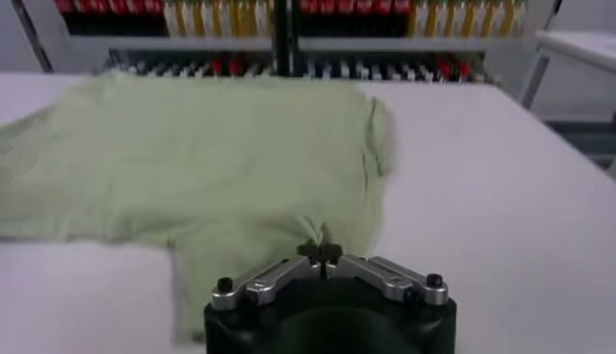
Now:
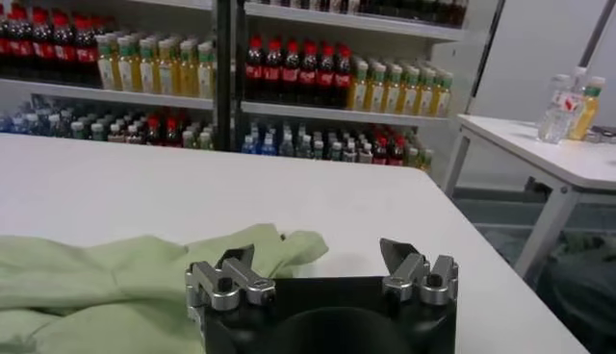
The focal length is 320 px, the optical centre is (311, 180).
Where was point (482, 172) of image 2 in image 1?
[560, 102]
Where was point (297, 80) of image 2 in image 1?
[354, 10]
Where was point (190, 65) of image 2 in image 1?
[246, 5]
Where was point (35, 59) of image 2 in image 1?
[110, 14]
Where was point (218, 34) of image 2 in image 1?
out of view
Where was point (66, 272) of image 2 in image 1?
[191, 172]
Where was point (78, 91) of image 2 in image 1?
[149, 42]
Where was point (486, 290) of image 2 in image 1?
[562, 187]
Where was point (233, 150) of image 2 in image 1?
hidden
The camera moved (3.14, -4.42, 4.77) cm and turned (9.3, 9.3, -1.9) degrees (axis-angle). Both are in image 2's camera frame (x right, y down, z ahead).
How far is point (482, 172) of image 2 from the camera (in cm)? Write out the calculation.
Match in image 1: (560, 102)
Lens distortion: small
Without the rotation = (560, 102) rotated by (-9.3, -9.3, 1.9) degrees = (482, 167)
Shift in y = 167 − 172 = -5 px, too small to triangulate
Depth ≈ 227.6 cm
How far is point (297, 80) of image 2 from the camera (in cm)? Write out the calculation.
Match in image 1: (354, 10)
Lens distortion: small
Without the rotation = (354, 10) rotated by (-9.3, -9.3, 1.9) degrees = (305, 74)
Shift in x = 305 − 297 = 8 px, too small to triangulate
Depth ≈ 128.3 cm
